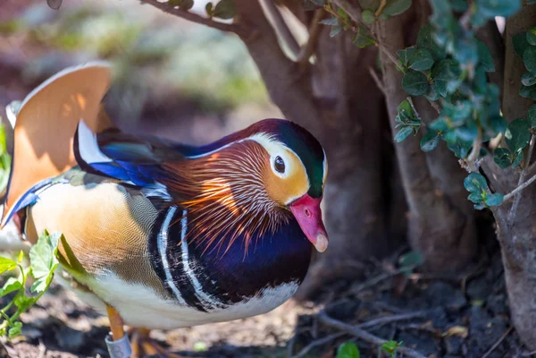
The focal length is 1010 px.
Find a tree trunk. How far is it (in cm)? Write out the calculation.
Pixel: (427, 174)
Edges: (386, 21), (454, 268)
Apparent span = sqrt((454 - 386)^2 + (268 - 21)^2) = 256 px
Actual span: about 28.4 cm
Depth = focal length * actual span / apparent span = 1010 * 28.4 / 256 = 112.0 cm
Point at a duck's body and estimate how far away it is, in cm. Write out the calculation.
Pixel: (166, 208)
Edges: (13, 163), (324, 249)
Apparent span = sqrt((324 - 13)^2 + (249 - 163)^2) = 323 px
Actual span: about 30.3 cm
Depth = focal length * actual span / apparent span = 1010 * 30.3 / 323 = 94.7 cm
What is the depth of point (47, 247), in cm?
93.0
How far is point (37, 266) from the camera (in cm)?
93.4
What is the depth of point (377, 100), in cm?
118.2
